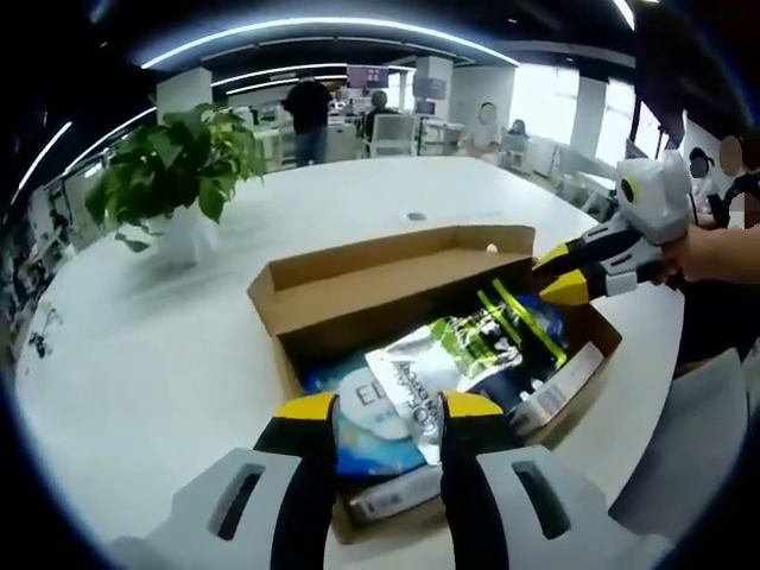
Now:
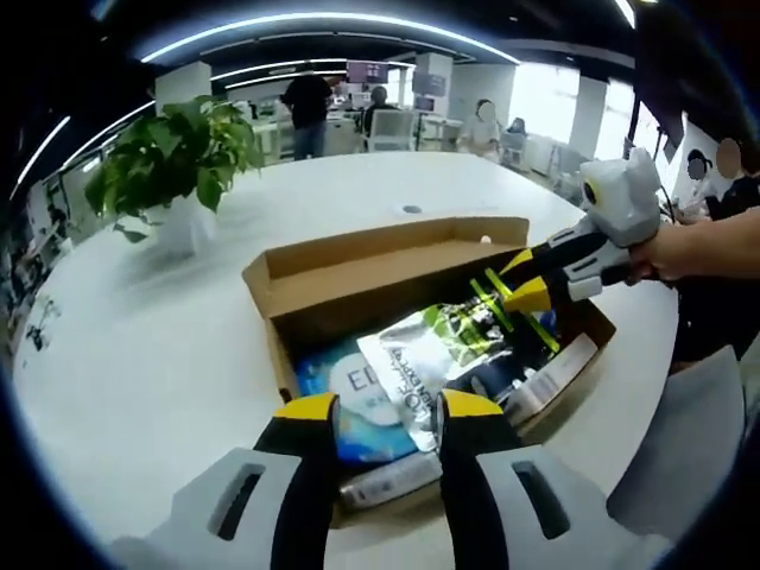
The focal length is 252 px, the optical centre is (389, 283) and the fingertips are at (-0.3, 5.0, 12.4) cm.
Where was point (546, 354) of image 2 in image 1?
[554, 365]
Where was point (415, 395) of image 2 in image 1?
[423, 409]
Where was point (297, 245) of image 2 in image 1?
[302, 256]
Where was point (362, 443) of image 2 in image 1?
[371, 458]
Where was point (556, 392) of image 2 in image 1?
[563, 403]
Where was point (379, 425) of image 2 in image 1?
[387, 439]
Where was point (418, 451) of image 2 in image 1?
[427, 465]
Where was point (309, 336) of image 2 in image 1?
[316, 351]
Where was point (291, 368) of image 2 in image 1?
[298, 383]
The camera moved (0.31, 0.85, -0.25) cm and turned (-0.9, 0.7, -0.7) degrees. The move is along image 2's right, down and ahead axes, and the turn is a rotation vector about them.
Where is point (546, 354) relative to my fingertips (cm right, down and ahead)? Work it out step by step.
Same point in image 1: (554, 365)
Lens distortion: too large to triangulate
Estimated depth ≈ 19.7 cm
Right of the camera ≈ 14.9 cm
Down from the camera ≈ 6.8 cm
Offset = (right, down, depth) − fingertips = (14.9, 6.8, 19.7) − (-0.3, 5.0, 12.4) = (15.2, 1.8, 7.3) cm
Between the fingers? no
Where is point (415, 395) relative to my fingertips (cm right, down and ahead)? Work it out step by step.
Same point in image 1: (423, 409)
Lens distortion: small
Without the rotation = (423, 409) rotated by (0.9, -0.7, 0.7) degrees = (418, 404)
Disparity in y = 404 − 395 = 9 px, too small to triangulate
Estimated depth ≈ 18.7 cm
Right of the camera ≈ 2.1 cm
Down from the camera ≈ 9.1 cm
Offset = (right, down, depth) − fingertips = (2.1, 9.1, 18.7) − (-0.3, 5.0, 12.4) = (2.4, 4.1, 6.3) cm
Between the fingers? no
